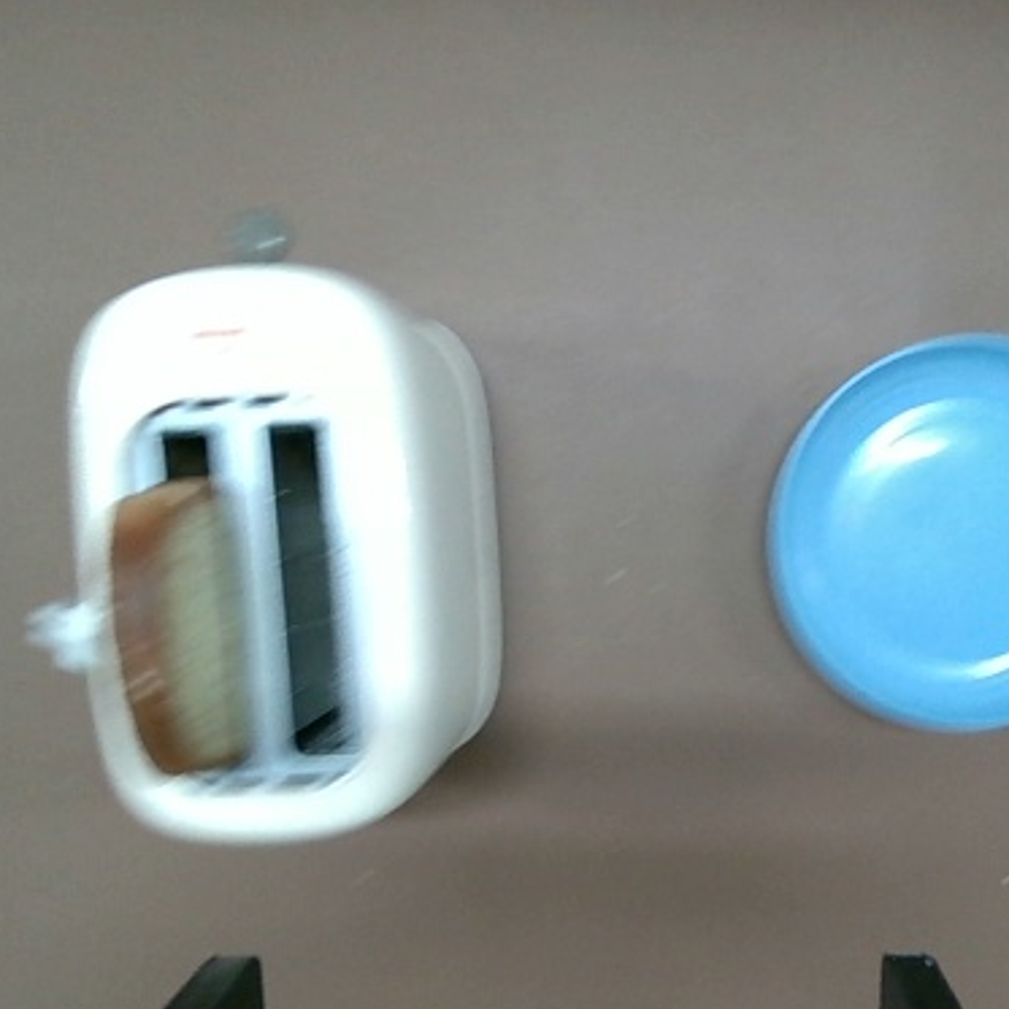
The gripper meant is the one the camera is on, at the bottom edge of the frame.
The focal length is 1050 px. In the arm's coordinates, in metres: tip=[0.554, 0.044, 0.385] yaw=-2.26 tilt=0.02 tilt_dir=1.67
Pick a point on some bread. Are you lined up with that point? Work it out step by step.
Bread: pixel (174, 545)
Where the gripper would land: (636, 622)
Error right in the image ≈ -0.149 m
Error up in the image ≈ 0.058 m
Image right, in the arm's axes = (cos(yaw), sin(yaw)) = (cos(-2.26), sin(-2.26)) = (-0.636, -0.772)
Image up, in the arm's axes = (-sin(yaw), cos(yaw)) = (0.772, -0.636)
Move = error right × image right + error up × image up = -0.149 × (-0.636, -0.772) + 0.058 × (0.772, -0.636) = (0.140, 0.078) m
Target = tip + move = (0.554, 0.044) + (0.140, 0.078) = (0.694, 0.122) m
Distance to move = √(0.140² + 0.078²) = 0.160 m
Lined up (within 0.02 m)? 0.160 ≥ 0.02, so no
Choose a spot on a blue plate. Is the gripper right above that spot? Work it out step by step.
Blue plate: pixel (967, 536)
Where the gripper would land: (636, 622)
Error right in the image ≈ 0.172 m
Error up in the image ≈ 0.042 m
Image right, in the arm's axes = (cos(yaw), sin(yaw)) = (cos(-2.26), sin(-2.26)) = (-0.636, -0.772)
Image up, in the arm's axes = (-sin(yaw), cos(yaw)) = (0.772, -0.636)
Move = error right × image right + error up × image up = 0.172 × (-0.636, -0.772) + 0.042 × (0.772, -0.636) = (-0.077, -0.159) m
Target = tip + move = (0.554, 0.044) + (-0.077, -0.159) = (0.477, -0.115) m
Distance to move = √((-0.077)² + (-0.159)²) = 0.177 m
Lined up (within 0.02 m)? 0.177 ≥ 0.02, so no
